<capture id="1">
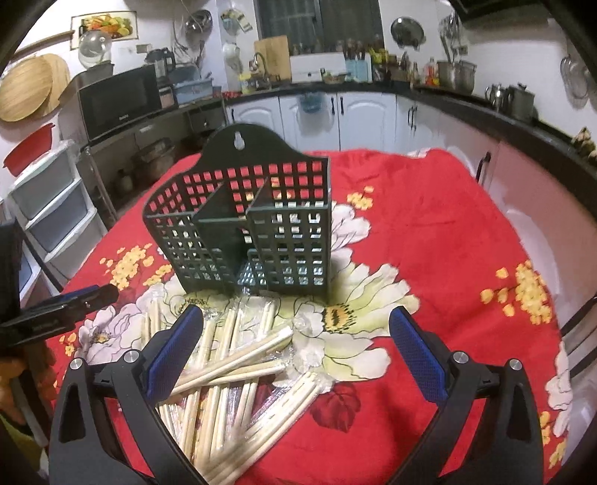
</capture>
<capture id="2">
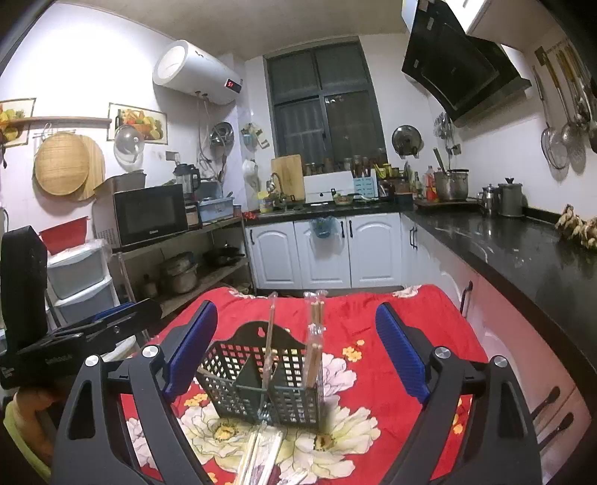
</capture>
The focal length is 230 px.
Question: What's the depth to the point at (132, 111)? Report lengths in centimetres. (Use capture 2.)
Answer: 110.4 centimetres

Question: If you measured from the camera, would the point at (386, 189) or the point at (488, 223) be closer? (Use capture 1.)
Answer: The point at (488, 223)

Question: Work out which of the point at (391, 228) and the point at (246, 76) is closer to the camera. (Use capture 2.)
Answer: The point at (391, 228)

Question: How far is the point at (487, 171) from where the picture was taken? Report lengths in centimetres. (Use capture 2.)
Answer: 97.8 centimetres

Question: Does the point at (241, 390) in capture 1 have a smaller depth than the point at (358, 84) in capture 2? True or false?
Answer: True

